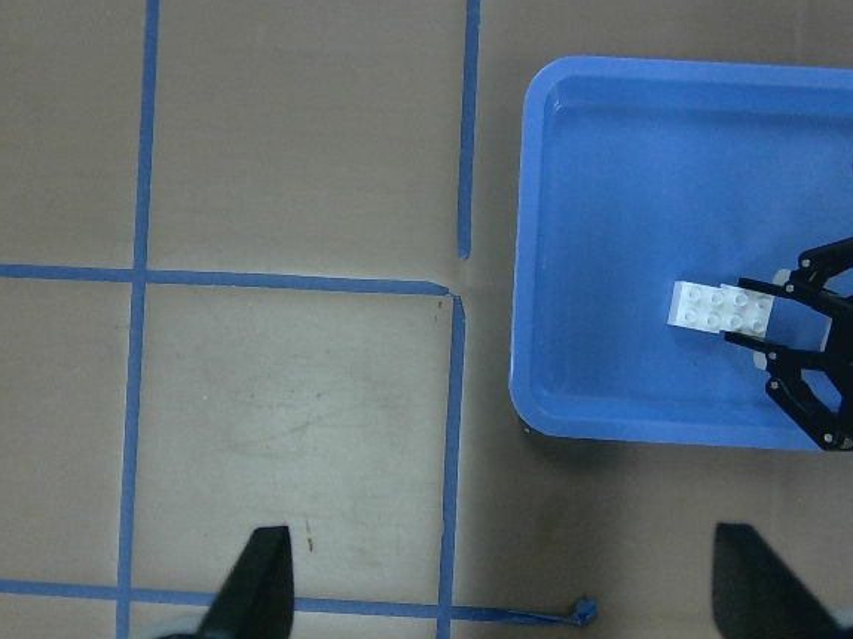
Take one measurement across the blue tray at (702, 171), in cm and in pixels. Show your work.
Real span ≈ 26.4 cm
Edges: (706, 443), (726, 64)
Apparent span = √((726 − 706)² + (443 − 64)²) = 380 px
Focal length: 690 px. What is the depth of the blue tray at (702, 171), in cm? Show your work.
Depth = focal length × real span / apparent span = 690 × 26.4 / 380 = 47.9 cm
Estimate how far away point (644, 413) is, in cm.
49.2
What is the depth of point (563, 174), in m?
0.511
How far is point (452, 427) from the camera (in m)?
0.513
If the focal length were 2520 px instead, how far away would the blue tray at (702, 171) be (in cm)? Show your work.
Depth = focal length × real span / apparent span = 2520 × 26.4 / 380 = 175.1 cm
